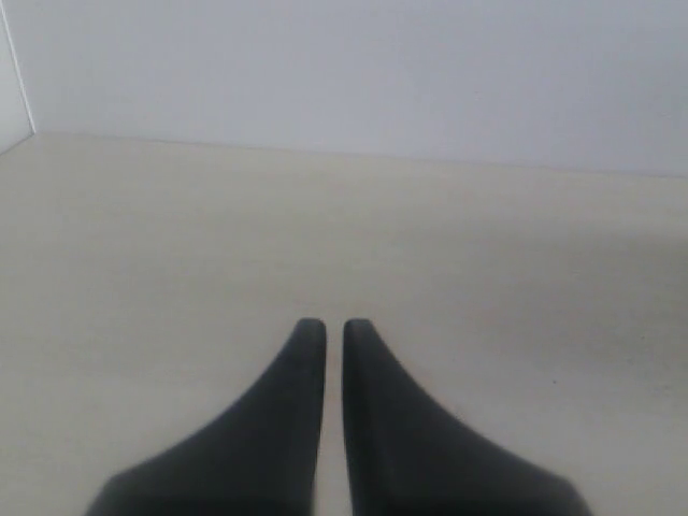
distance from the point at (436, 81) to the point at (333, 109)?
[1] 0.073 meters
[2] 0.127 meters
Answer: 2
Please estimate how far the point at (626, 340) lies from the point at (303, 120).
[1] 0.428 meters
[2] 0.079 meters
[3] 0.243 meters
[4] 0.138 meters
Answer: 1
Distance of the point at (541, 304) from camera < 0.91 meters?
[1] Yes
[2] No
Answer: 1
